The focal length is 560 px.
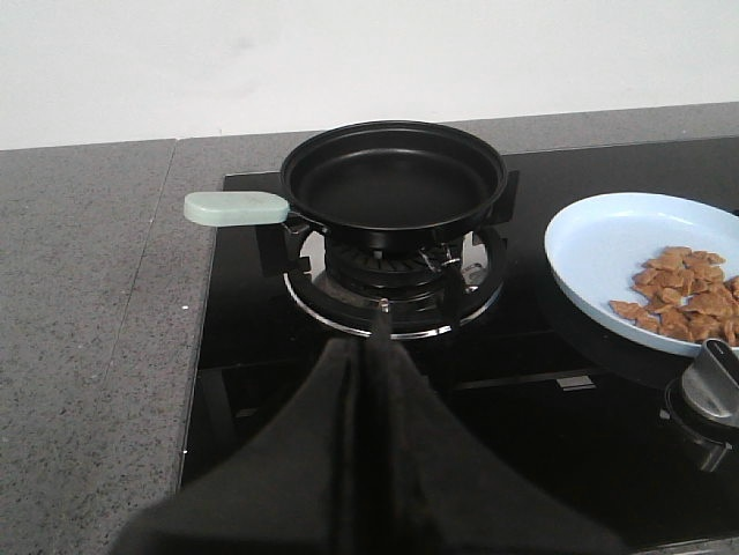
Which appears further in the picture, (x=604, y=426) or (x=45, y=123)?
(x=45, y=123)

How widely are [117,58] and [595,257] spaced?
0.510 m

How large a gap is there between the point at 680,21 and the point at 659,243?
0.339m

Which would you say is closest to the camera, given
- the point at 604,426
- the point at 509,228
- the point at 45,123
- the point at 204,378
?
the point at 604,426

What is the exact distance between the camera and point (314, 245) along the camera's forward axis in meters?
0.457

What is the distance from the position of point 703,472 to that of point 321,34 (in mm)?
518

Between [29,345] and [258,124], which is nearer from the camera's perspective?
[29,345]

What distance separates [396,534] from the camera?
7.0cm

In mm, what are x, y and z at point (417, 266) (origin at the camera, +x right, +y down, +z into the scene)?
(34, 10, 404)

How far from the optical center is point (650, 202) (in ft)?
1.627

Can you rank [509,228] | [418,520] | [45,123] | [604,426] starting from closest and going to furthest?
[418,520], [604,426], [509,228], [45,123]

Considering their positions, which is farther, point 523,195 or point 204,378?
point 523,195

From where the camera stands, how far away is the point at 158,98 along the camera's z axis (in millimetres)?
629

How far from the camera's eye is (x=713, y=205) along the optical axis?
1.733ft

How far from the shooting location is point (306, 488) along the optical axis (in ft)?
0.215

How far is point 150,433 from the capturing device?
0.344 meters

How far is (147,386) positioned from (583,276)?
327 millimetres

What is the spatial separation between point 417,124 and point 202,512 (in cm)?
44.2

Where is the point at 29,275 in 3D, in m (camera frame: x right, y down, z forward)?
(-0.276, 0.019, 0.463)

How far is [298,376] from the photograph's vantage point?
0.372 meters

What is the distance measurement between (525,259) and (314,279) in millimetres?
175

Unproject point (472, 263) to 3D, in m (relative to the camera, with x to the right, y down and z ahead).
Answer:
(0.081, 0.009, 0.450)

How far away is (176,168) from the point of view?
0.604 m
